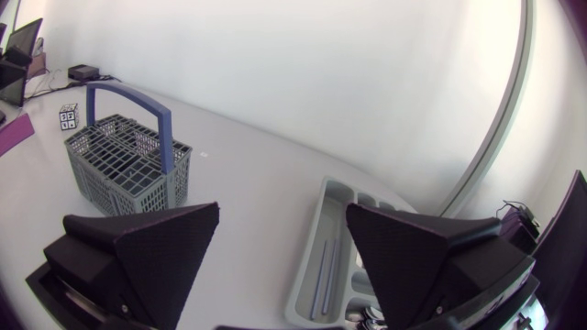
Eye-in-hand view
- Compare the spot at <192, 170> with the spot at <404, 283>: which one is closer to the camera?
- the spot at <404, 283>
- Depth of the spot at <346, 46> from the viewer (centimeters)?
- roughly 58.8 cm
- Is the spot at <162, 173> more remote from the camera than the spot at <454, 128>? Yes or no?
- no
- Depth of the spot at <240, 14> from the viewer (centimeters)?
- roughly 58.7 cm
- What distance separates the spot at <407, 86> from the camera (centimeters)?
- roughly 60.3 cm
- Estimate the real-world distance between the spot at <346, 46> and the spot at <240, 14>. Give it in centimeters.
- roughly 37.3 cm
